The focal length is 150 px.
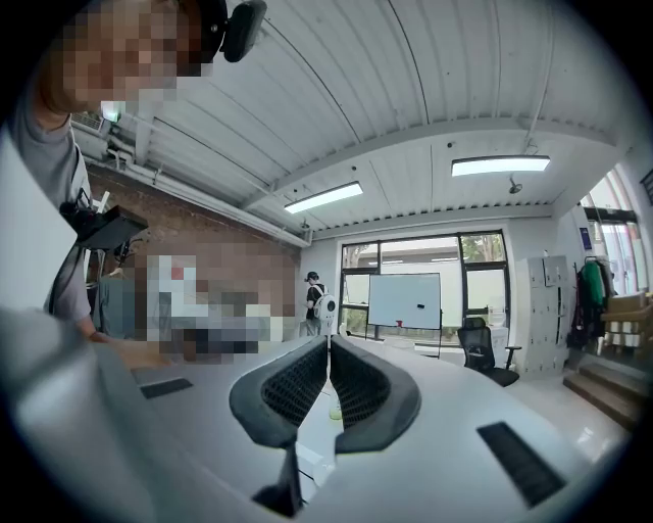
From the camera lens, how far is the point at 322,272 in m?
3.859

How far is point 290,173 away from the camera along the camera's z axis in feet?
6.518

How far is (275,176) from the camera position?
2.055 metres

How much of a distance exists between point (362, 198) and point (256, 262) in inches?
96.67

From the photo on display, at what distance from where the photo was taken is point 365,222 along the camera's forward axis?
333.2 centimetres

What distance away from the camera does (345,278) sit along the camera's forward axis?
378.5 centimetres

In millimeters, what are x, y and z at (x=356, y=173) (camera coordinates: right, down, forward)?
(407, -1207, 1919)

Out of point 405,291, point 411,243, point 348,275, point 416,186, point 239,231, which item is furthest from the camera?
point 348,275

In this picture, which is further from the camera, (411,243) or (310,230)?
(310,230)

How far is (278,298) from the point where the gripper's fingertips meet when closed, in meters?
3.688

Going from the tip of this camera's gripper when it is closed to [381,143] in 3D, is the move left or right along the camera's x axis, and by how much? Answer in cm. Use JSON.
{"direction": "right", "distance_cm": 55.3}

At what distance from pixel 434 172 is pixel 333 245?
268.6cm

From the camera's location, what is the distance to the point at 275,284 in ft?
11.468

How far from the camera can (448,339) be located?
2285 mm

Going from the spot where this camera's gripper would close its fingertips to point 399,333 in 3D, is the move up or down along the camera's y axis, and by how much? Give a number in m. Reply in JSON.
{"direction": "down", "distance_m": 1.451}

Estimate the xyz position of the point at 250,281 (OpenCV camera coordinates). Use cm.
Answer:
(-156.4, 41.5, 294.1)

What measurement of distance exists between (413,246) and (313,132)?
2.845 metres

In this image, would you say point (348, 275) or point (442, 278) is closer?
point (442, 278)

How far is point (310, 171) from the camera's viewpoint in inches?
68.91

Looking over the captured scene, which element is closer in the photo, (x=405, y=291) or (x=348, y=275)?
(x=405, y=291)

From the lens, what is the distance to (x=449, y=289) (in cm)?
248.3

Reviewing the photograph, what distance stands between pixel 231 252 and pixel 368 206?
8.985 feet

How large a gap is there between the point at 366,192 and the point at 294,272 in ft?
8.860

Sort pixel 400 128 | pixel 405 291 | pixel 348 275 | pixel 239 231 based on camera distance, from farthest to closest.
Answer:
pixel 348 275, pixel 239 231, pixel 405 291, pixel 400 128

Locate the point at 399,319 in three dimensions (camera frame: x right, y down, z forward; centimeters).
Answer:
(121.3, 97.2, 234.1)

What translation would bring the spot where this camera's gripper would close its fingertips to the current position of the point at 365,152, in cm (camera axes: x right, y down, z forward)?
(40.5, -116.5, 125.3)

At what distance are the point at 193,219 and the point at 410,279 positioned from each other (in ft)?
12.420
